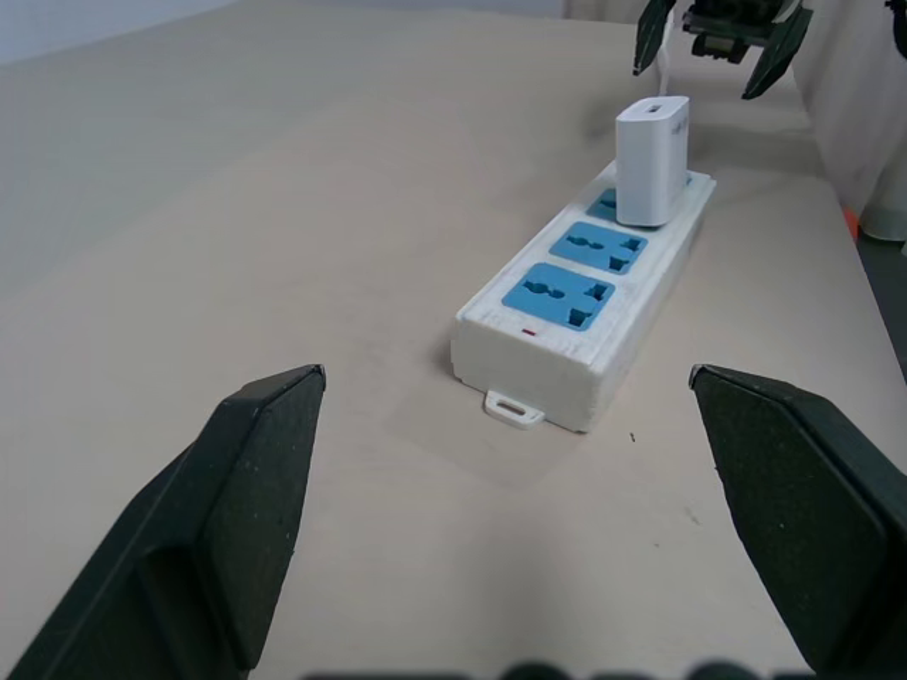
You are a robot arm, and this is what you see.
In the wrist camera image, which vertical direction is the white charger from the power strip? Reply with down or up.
up
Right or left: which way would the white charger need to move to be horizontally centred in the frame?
left
